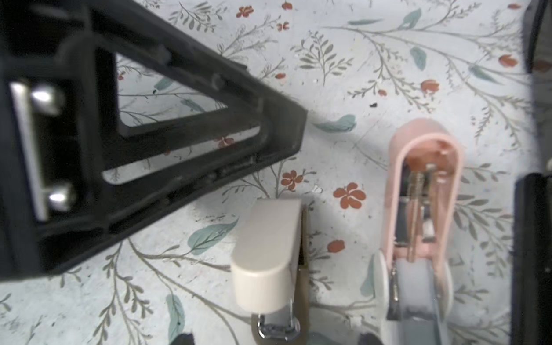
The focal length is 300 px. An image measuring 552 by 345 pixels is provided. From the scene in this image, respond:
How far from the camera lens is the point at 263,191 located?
7.18 inches

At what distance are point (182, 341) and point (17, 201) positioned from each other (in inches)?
2.13

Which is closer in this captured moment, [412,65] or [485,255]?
[485,255]

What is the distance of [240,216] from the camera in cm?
17.7

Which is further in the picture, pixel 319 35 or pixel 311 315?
pixel 319 35

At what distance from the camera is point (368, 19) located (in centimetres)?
24.3

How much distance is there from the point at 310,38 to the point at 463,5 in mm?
119

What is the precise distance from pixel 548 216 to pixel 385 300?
0.085 m

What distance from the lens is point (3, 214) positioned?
0.063m

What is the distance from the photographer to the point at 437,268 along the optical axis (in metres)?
0.123

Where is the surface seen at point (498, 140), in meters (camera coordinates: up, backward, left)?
(0.017, -0.172, -0.129)

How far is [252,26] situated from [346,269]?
21.0cm

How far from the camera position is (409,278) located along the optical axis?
0.125 meters

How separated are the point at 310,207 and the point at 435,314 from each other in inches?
3.06

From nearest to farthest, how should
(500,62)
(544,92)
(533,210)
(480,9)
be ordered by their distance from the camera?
(533,210)
(544,92)
(500,62)
(480,9)

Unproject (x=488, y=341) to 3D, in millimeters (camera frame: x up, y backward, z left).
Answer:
(-69, -127, -92)

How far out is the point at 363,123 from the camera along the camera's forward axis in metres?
0.194

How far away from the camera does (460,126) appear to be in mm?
181

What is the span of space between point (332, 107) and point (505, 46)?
125 mm

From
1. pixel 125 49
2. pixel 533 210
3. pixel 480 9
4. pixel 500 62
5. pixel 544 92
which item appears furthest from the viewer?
pixel 480 9

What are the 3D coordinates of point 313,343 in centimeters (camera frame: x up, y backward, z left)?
(-7.5, -13.8, -1.8)

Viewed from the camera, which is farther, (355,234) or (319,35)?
(319,35)

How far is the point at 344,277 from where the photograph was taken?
0.150m
